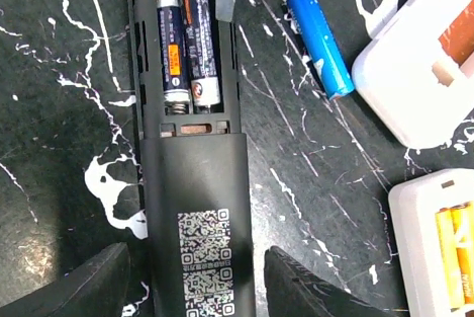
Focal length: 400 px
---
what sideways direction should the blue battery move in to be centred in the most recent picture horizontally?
left

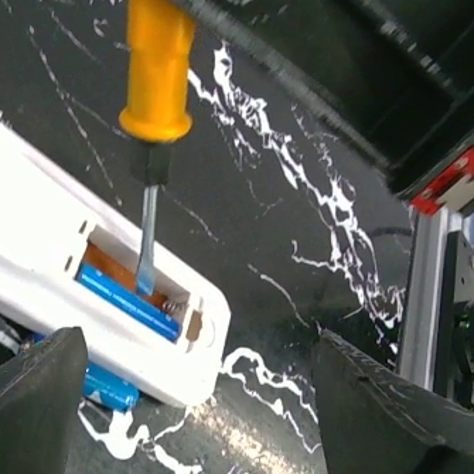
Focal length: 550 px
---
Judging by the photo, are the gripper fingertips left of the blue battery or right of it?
right

